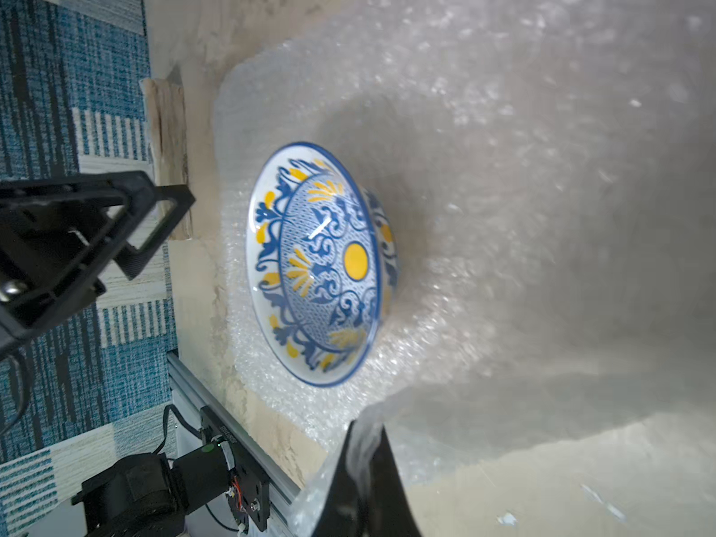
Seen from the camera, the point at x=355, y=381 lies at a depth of 0.229m.
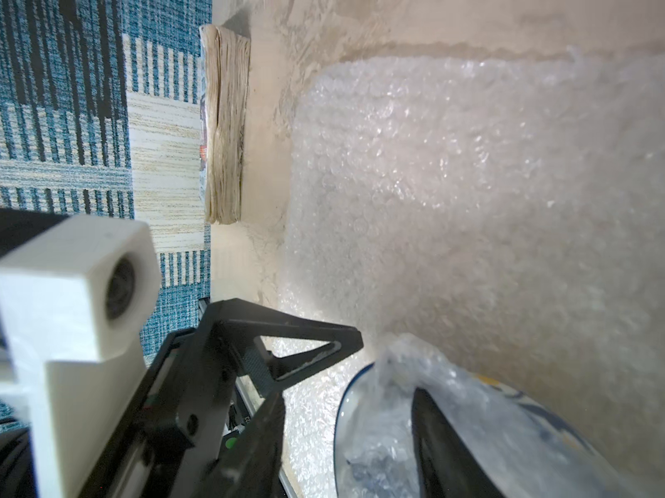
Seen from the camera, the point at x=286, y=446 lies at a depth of 0.317m.
